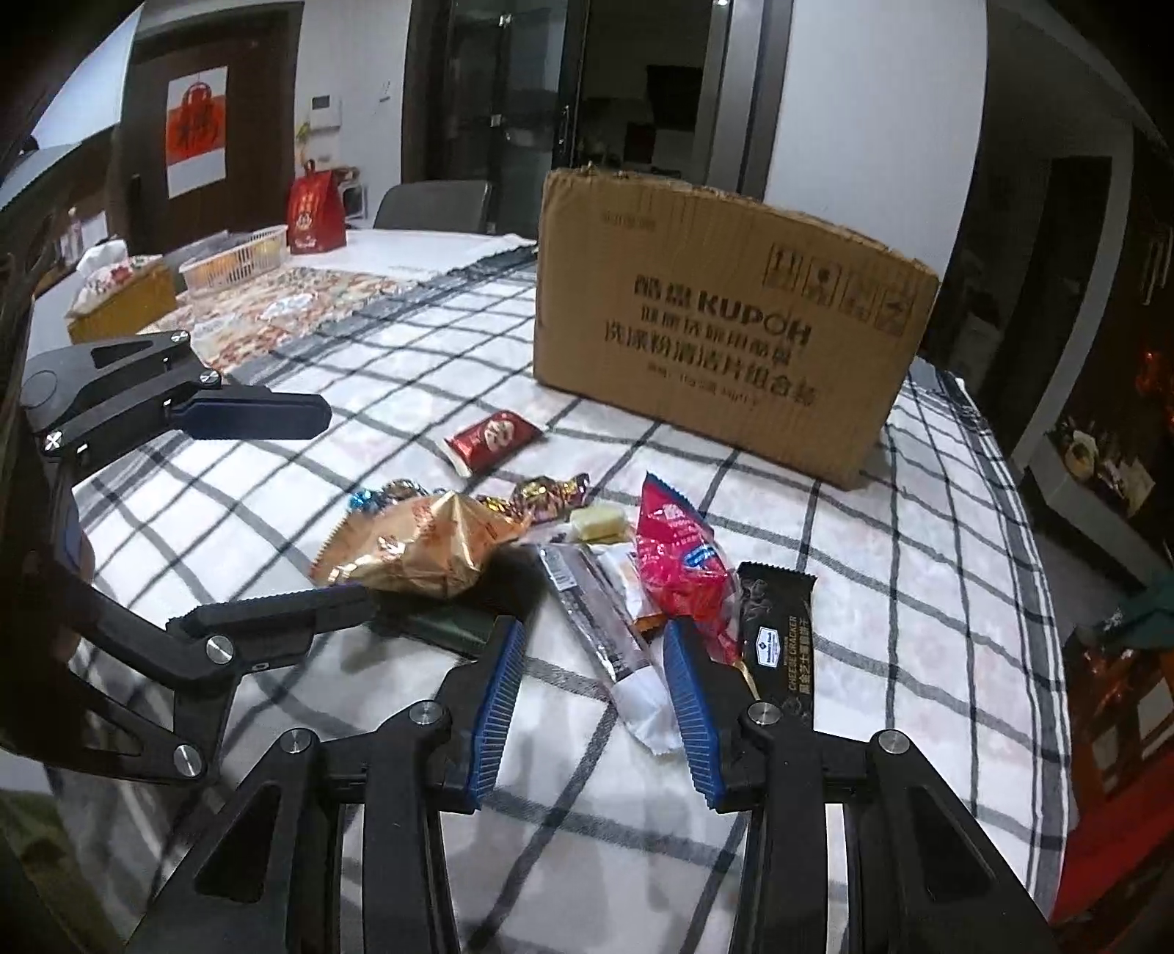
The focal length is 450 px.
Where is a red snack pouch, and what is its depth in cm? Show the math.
Pixel: (687, 577)
Endpoints: (646, 589), (720, 554)
Size in pixels = sqrt((720 - 646)**2 + (589 - 554)**2) = 82 px
Physical size ~ 3.3 cm
Distance from the camera = focal length * physical size / size in pixels = 450 * 3.3 / 82 = 18.1 cm
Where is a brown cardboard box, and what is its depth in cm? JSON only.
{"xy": [752, 326], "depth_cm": 22.7}
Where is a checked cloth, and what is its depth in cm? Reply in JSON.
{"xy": [593, 846], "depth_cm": 12.2}
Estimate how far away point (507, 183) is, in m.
1.553
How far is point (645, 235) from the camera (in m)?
0.218
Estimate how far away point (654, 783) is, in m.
0.140
